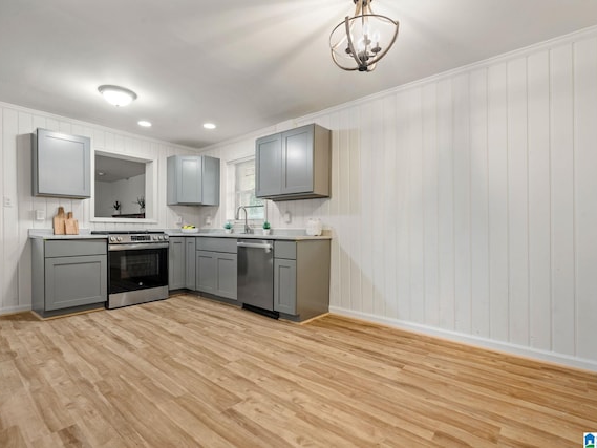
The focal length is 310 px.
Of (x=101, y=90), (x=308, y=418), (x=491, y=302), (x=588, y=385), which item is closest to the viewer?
(x=308, y=418)

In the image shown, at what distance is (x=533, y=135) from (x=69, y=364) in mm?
3806

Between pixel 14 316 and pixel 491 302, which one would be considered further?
pixel 14 316

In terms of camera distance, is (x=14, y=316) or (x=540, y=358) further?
(x=14, y=316)

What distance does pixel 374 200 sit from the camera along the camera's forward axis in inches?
129

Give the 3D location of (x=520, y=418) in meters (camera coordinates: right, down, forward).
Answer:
(1.16, 1.01, 1.66)

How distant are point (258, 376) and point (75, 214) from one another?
3.42 m

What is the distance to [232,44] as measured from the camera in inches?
92.5

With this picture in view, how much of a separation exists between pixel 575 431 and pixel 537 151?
1.84 m

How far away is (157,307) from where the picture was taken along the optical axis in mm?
3704

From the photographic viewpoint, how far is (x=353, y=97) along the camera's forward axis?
334cm

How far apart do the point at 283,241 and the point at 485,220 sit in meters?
1.84

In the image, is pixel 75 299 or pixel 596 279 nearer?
pixel 596 279

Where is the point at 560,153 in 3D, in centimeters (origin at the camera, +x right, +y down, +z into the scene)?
(191, -51, 232)

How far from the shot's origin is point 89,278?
3.45 m

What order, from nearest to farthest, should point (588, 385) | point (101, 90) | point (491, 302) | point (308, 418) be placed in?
1. point (308, 418)
2. point (588, 385)
3. point (491, 302)
4. point (101, 90)

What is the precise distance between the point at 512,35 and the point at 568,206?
1.30 metres

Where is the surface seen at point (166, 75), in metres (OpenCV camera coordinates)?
(-1.22, -1.37, 2.80)

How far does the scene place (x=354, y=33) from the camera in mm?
2227

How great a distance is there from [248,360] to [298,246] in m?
1.26

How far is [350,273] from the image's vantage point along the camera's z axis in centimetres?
344

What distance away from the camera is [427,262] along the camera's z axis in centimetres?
291

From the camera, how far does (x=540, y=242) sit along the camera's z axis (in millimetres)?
2374
